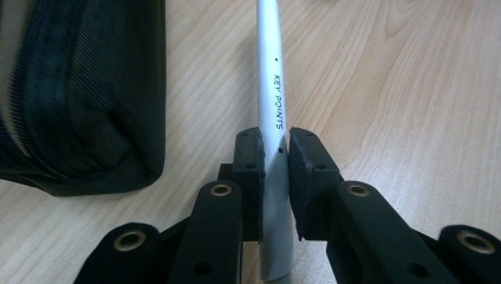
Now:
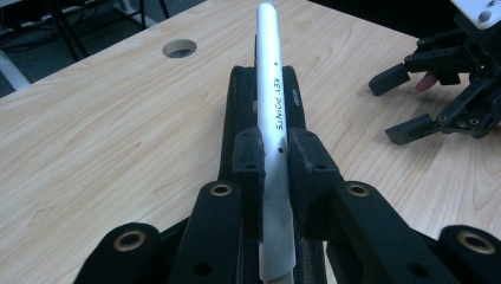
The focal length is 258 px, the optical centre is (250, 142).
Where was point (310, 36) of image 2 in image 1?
out of view
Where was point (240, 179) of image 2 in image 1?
on the gripper
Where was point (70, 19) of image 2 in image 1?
out of view
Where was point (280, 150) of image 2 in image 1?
moved
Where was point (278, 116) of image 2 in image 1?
moved
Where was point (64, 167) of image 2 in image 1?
out of view
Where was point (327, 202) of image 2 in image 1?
on the gripper
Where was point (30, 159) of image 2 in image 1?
out of view
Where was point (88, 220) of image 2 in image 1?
out of view
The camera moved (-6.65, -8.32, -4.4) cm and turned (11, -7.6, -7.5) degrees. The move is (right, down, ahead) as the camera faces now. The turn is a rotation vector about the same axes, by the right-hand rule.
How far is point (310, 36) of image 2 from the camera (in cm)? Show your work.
Same point in image 1: out of view, so can't triangulate
Depth by eye: about 39.0 cm
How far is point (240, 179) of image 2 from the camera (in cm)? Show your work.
Same point in image 1: it moves with the camera, so can't triangulate
Depth by eye: about 7.7 cm
